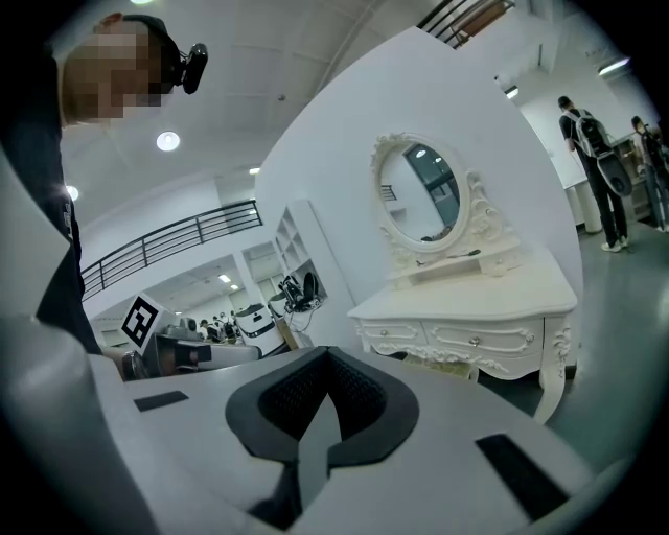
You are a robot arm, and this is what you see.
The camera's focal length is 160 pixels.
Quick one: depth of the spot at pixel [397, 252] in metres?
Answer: 0.96
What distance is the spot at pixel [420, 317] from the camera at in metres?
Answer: 0.53
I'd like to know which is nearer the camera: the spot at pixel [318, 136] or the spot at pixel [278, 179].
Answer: spot at pixel [318, 136]
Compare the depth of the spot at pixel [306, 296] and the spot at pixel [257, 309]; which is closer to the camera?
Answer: spot at pixel [306, 296]
